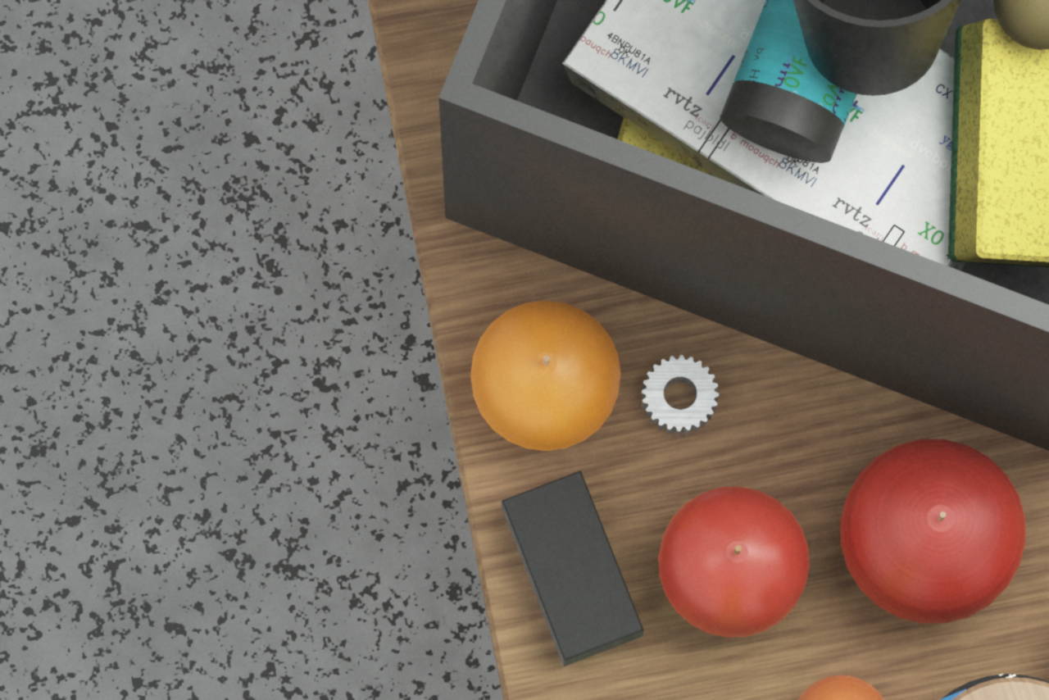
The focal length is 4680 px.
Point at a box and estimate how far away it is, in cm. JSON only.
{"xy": [572, 568], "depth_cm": 199.2}
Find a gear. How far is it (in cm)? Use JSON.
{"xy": [688, 377], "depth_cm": 201.7}
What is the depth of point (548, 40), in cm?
205.6
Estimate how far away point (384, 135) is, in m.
2.963
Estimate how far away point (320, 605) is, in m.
2.907
